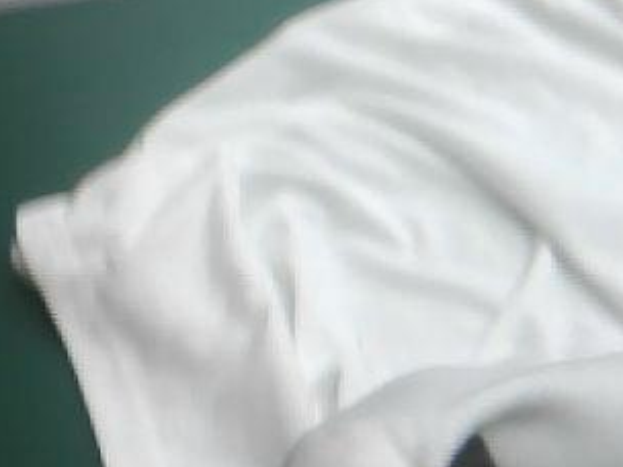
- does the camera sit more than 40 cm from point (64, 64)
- yes
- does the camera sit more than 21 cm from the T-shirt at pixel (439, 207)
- yes
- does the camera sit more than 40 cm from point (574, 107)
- yes
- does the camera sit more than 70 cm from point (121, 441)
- no
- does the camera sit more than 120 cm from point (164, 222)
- no
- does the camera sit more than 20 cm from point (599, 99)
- yes
